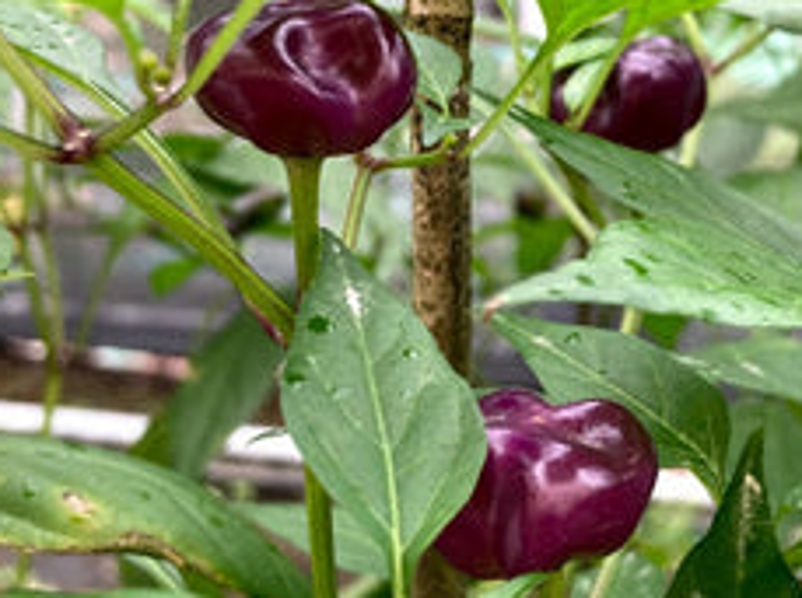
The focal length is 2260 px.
the green leaf at [68, 505] distance to camera ... 420 millimeters.
the plant stem at [327, 564] → the green leaf at [68, 505] length ... 50 millimeters.
the round purple pepper at [309, 75] z-depth ... 414 millimeters.
